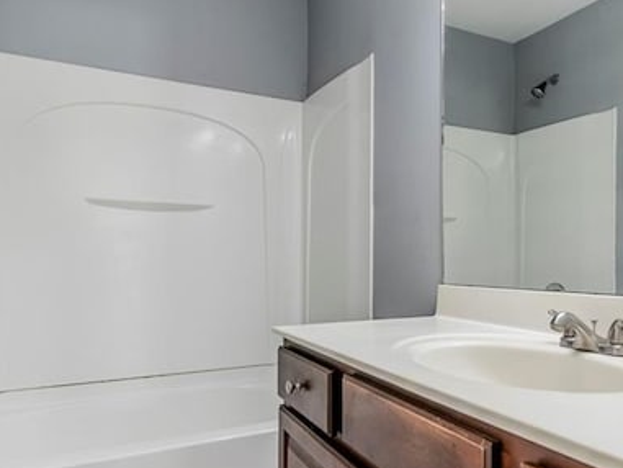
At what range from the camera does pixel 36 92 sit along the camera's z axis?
2.34m

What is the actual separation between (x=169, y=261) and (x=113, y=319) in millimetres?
357

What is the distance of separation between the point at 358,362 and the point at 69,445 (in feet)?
5.98

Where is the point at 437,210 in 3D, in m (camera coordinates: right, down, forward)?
(0.41, -0.08, 1.55)

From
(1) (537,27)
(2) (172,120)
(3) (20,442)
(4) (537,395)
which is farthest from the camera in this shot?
(2) (172,120)

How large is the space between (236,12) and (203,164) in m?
0.80

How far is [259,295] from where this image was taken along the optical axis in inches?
103

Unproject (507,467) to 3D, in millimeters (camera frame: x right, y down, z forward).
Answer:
(225, 268, 521)

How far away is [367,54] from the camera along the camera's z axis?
2039 millimetres

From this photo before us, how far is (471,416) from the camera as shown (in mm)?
576

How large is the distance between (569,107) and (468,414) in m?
0.94

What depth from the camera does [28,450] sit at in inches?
82.9

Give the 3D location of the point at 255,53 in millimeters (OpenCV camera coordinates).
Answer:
(-269, -934, 2704)

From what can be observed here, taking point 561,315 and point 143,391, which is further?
point 143,391

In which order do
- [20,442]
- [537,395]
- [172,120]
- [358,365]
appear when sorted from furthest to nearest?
[172,120], [20,442], [358,365], [537,395]

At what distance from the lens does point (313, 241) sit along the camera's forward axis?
2540 millimetres

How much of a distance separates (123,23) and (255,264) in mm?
1261

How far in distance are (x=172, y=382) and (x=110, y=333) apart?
14.1 inches

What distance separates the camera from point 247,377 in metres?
2.50

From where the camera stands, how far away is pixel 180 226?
252 centimetres

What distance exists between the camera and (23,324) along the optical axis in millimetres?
2264

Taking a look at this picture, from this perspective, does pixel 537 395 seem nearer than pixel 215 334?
Yes

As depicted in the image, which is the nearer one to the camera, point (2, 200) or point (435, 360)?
point (435, 360)
